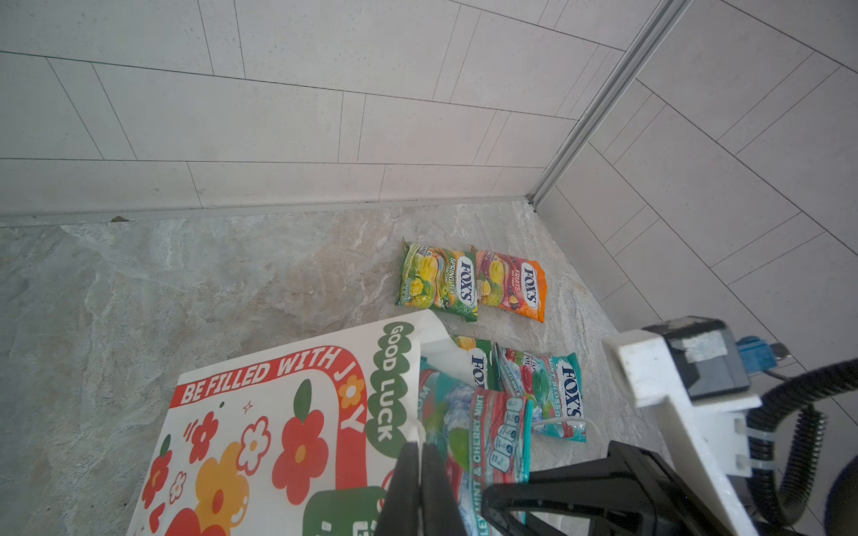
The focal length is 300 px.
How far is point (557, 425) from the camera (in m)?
0.482
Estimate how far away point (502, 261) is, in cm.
61.6
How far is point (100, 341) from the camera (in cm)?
36.9
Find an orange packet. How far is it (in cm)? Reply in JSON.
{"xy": [511, 278], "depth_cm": 60.3}
